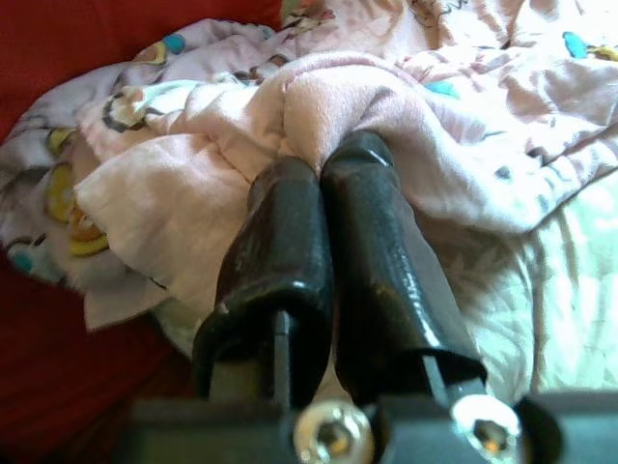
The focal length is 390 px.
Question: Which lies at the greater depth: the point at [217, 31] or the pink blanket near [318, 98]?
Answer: the point at [217, 31]

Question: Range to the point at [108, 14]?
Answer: 49.2 cm

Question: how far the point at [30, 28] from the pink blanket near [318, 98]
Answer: 50.0 cm

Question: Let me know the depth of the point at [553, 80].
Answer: 48.8 cm

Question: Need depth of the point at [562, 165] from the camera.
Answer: 46.0 cm

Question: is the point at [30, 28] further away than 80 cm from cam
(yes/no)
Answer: no

